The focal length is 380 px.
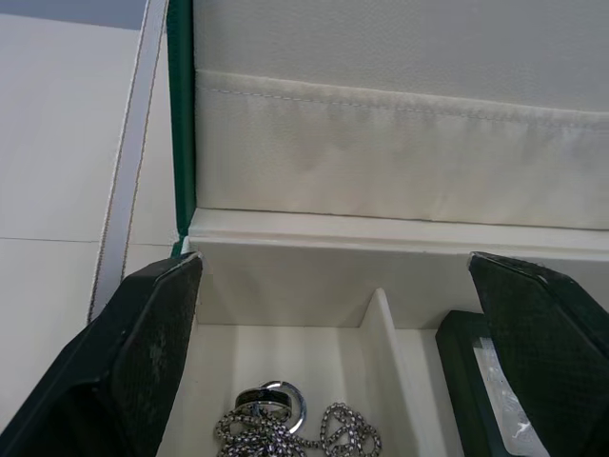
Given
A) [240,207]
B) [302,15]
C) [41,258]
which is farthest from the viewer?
[41,258]

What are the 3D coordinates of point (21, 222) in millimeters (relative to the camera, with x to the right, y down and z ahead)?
(-173, -4, 227)

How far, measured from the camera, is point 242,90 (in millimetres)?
137

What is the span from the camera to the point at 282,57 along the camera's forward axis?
134 mm

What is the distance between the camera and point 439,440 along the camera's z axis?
0.479ft

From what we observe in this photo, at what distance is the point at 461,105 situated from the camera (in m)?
0.148

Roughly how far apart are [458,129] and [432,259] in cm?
5.4

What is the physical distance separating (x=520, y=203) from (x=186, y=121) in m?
0.148

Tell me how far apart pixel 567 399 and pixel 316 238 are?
97 millimetres

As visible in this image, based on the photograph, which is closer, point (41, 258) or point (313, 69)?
point (313, 69)

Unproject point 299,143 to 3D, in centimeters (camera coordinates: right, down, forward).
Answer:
(-0.2, -3.4, 14.9)

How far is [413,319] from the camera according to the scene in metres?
0.175

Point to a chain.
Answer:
(296,430)

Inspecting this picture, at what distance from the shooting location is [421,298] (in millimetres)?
167

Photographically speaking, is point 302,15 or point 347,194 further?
point 347,194

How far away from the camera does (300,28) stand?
5.12 inches

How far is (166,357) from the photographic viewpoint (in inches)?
2.82

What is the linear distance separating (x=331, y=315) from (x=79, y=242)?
0.157m
